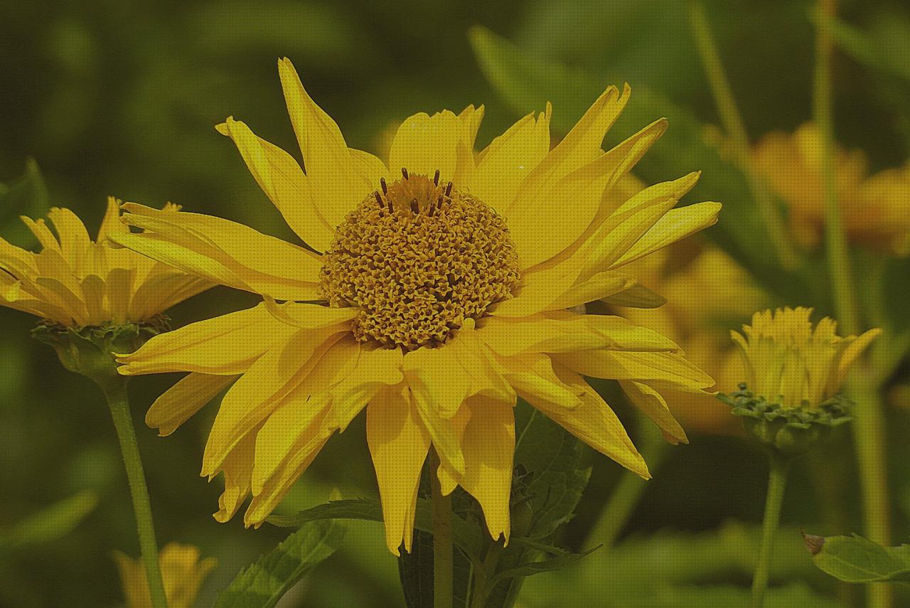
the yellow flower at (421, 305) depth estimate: 196 mm
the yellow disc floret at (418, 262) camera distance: 200 mm
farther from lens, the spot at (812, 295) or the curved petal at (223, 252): the spot at (812, 295)
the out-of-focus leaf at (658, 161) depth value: 286 mm
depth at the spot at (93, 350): 198 mm
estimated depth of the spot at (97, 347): 198 mm
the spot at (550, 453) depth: 202 mm
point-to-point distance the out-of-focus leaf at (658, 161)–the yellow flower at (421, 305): 101 mm
